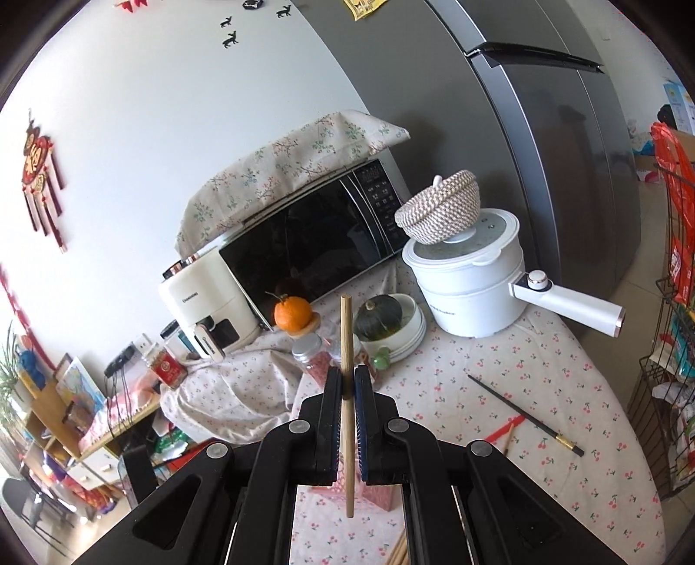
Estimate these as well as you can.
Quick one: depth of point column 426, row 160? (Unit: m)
0.687
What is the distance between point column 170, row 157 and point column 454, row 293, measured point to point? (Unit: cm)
99.3
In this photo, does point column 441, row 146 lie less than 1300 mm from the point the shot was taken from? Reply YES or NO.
YES
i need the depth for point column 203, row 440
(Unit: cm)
73.1
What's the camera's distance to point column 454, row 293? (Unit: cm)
42.6
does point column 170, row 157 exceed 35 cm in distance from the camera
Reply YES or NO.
YES
